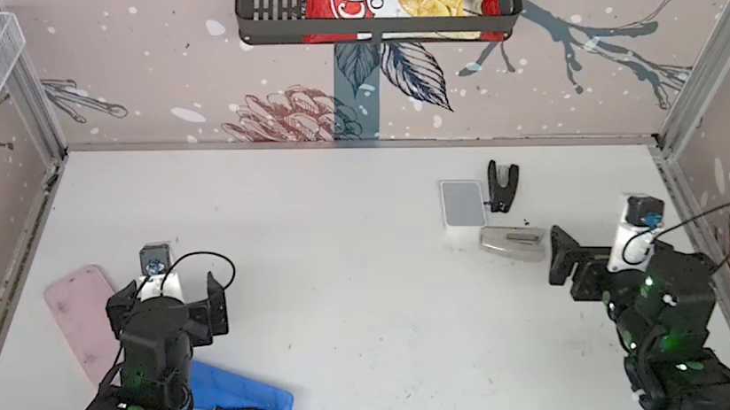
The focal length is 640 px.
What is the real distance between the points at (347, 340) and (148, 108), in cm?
58.4
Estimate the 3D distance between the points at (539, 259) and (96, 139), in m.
0.855
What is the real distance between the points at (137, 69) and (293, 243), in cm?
41.8
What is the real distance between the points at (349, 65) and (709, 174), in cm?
68.4
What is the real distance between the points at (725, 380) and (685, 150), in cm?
75.7
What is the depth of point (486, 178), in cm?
118.2
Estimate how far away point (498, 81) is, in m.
1.181
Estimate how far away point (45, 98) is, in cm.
119.0
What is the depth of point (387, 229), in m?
1.098
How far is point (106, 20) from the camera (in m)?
1.072
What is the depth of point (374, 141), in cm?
127.2
